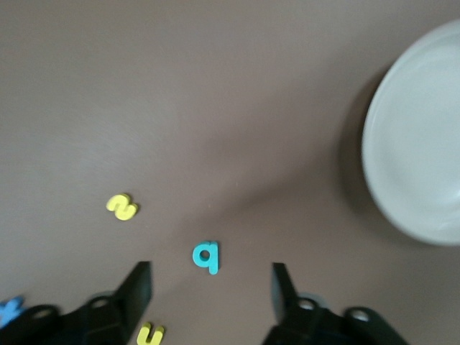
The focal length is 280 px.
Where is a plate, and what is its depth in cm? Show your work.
Position in the image: (411, 134)
Endpoints: (411, 46), (411, 236)
Span in the image = 236 - 46 = 190 px
Actual span ~ 17.3 cm
Distance = focal length * actual span / span in the image = 280 * 17.3 / 190 = 25.5 cm
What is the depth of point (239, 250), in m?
0.281
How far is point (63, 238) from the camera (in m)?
0.269
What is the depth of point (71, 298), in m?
0.279
